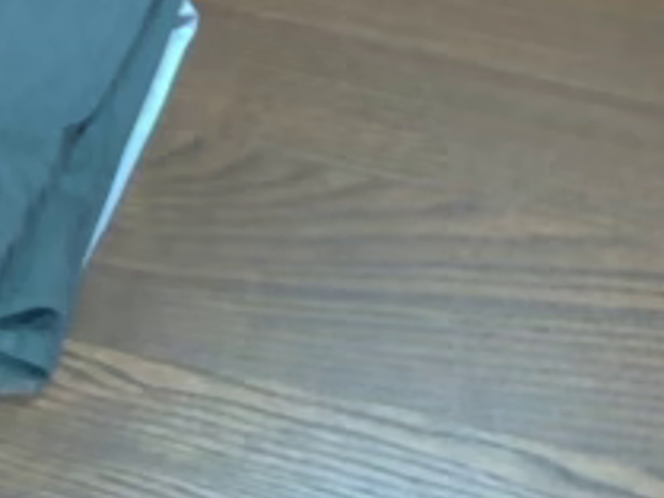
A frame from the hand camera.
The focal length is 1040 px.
Out of the spot at x=192, y=366 and the spot at x=573, y=179, which is closer in? the spot at x=192, y=366
Straight-line distance, the spot at x=192, y=366 to the spot at x=373, y=42 in centimetres? A rough figure will do. Write numbers in words. twenty-two centimetres
Relative to the camera, is the spot at x=373, y=42 nearer than the spot at x=366, y=366? Return a boolean. false
Give me the range from the camera to the spot at x=230, y=1. [centimetres] A rough figure will do. Write numbers in words. fifty-seven centimetres
Distance of the spot at x=30, y=23 from the lens in centimetres? A rough figure will do. Write numbers in words. forty-four centimetres
Estimate how far from the lens the spot at x=281, y=176 is. [centimetres] A rough figure will do. Write numbers in words. fifty-two centimetres
How far does the spot at x=366, y=366 sit from the spot at x=230, y=1 in centimetres? A rough figure will do. Write numbers in words. twenty-two centimetres
